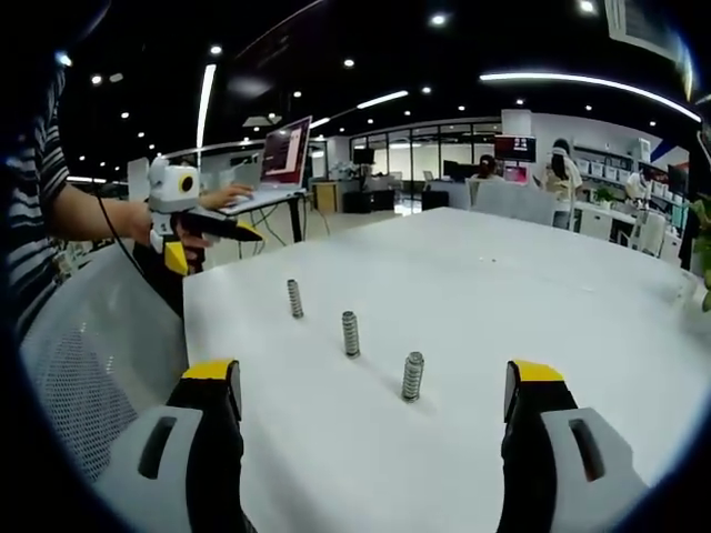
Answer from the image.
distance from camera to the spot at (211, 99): 292.9 centimeters
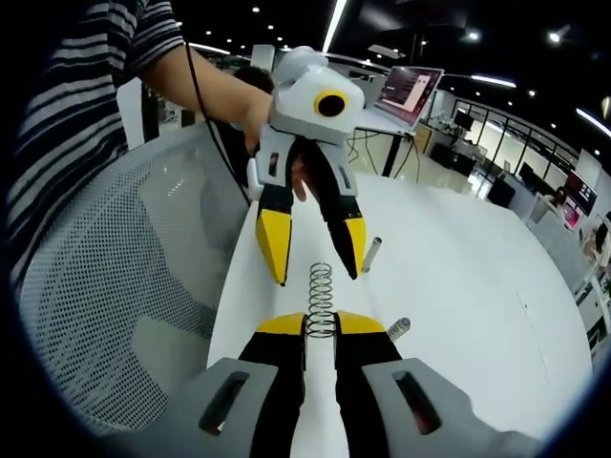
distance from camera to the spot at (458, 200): 57.4 centimeters
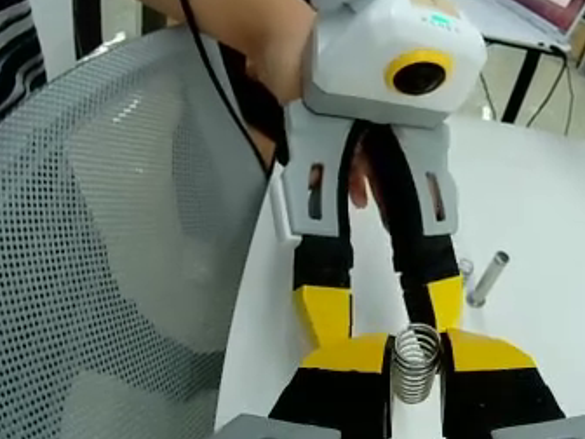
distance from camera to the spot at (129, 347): 21.2 centimeters
